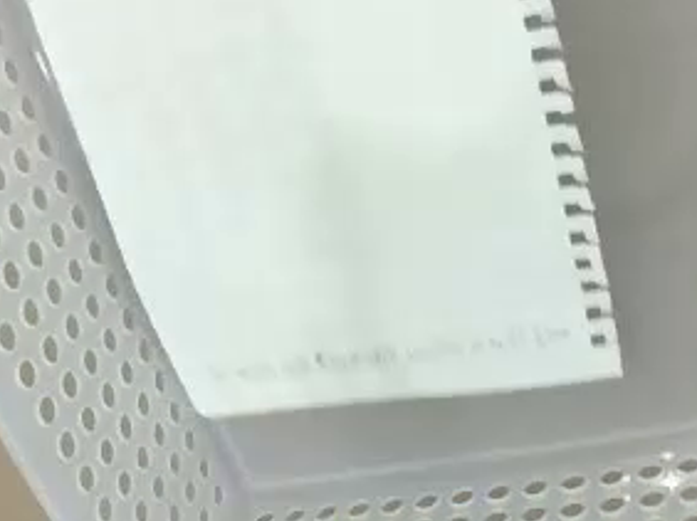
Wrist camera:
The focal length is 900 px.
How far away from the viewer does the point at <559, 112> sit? ~22.2 centimetres.
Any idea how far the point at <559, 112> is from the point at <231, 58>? ~8.7 centimetres.
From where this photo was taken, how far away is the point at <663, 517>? ~23.3 centimetres.
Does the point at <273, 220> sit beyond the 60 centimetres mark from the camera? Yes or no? No.
